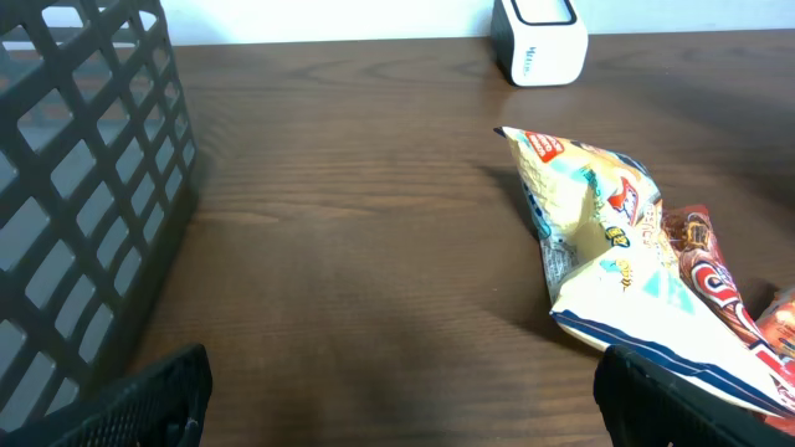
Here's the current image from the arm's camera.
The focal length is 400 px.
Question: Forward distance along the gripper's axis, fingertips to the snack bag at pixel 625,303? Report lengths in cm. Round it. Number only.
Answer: 8

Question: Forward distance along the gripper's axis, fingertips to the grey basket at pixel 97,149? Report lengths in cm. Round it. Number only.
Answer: 10

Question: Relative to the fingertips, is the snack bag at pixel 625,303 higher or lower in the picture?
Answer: higher

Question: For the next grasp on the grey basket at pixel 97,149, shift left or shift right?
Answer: left

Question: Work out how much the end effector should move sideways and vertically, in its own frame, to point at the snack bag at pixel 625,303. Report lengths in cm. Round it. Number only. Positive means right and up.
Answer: (10, -4)

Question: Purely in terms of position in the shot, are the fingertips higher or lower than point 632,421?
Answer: higher

